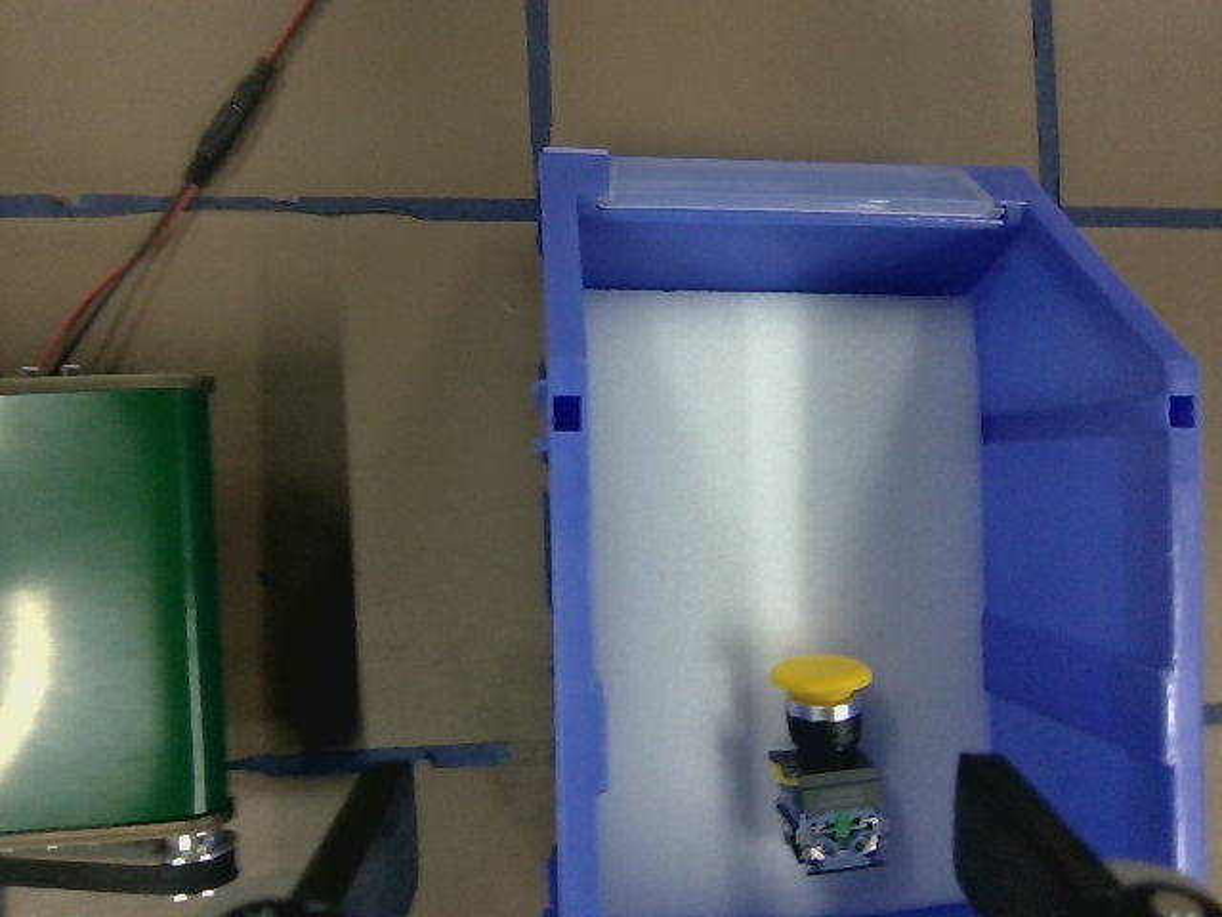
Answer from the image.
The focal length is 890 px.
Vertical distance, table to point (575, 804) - 6 inches
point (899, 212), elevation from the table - 3 inches
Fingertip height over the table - 9 inches
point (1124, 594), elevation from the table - 5 inches
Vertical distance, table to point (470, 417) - 0 inches
